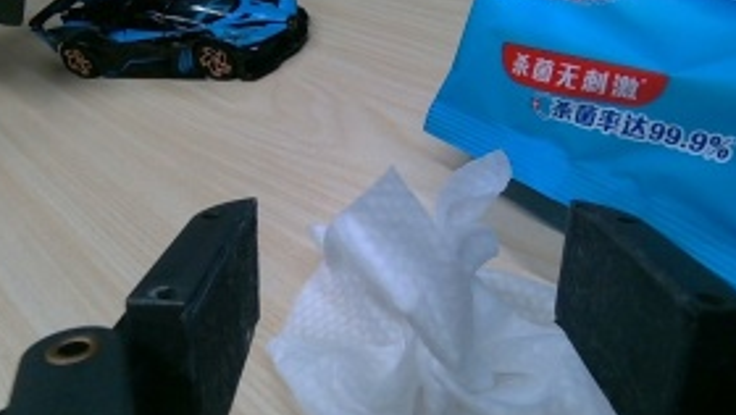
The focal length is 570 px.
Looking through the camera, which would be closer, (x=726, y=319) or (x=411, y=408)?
(x=726, y=319)

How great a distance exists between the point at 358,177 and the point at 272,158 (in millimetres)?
41

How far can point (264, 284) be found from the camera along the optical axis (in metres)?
0.187

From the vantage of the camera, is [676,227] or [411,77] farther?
[411,77]

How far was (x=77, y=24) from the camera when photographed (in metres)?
0.302

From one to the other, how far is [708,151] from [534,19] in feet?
0.193

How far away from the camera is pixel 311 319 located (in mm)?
173

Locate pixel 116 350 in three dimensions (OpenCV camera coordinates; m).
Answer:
(-0.028, 0.016, 0.064)

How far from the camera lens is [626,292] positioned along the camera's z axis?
0.084 m

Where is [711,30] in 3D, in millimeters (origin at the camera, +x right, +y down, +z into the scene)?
(84, -43, 140)

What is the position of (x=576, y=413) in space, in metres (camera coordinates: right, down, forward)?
(0.044, 0.044, 0.123)

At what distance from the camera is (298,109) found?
0.255 meters

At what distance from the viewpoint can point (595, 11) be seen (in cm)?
15.8

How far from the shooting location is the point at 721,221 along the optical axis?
0.137m

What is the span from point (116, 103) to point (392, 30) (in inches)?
5.76

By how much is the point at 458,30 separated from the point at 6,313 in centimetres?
22.5

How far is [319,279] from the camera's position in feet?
0.602

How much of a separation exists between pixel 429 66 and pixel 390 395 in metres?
0.158

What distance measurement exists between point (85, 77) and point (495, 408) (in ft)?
0.966

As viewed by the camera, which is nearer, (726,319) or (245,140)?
(726,319)

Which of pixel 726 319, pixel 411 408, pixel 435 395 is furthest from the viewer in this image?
pixel 411 408

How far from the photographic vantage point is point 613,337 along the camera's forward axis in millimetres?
87

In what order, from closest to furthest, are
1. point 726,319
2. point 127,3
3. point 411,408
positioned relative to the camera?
point 726,319
point 411,408
point 127,3
